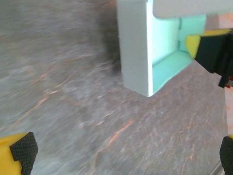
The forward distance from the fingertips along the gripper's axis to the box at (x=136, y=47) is 4.6 in.
